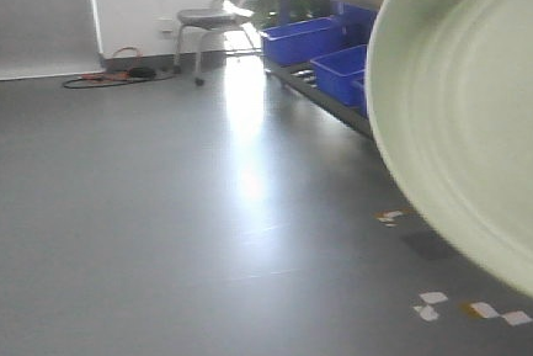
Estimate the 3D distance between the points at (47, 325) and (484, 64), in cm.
159.3
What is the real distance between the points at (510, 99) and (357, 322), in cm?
140.0
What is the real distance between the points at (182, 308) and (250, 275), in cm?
26.0
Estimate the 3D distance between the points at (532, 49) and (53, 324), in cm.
160.4
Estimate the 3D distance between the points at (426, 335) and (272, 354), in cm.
40.2
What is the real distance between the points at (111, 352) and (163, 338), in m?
0.13
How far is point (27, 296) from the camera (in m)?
1.76
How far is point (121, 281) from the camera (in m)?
1.82
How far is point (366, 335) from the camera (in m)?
1.55
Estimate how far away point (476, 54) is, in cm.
27.0
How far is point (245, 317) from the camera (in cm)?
165.6
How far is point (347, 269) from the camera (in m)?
1.89
